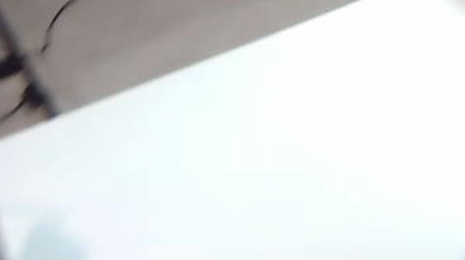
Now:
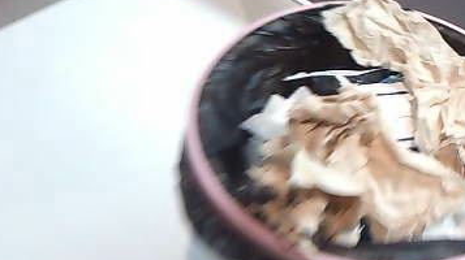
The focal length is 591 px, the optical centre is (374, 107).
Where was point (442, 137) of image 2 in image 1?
out of view
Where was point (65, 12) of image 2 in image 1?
[347, 19]
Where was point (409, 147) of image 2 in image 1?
out of view
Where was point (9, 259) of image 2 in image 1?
out of view
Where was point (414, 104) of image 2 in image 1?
out of view
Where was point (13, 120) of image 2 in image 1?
[285, 129]
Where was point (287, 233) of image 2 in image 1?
out of view
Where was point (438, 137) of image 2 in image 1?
out of view
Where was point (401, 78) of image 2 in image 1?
out of view
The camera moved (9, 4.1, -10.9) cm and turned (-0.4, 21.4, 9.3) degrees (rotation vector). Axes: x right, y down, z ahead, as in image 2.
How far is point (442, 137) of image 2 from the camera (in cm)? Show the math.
Match in image 1: out of view, so can't triangulate
Estimated depth: about 39.7 cm
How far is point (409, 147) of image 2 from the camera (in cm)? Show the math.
Match in image 1: out of view, so can't triangulate
Estimated depth: about 40.5 cm
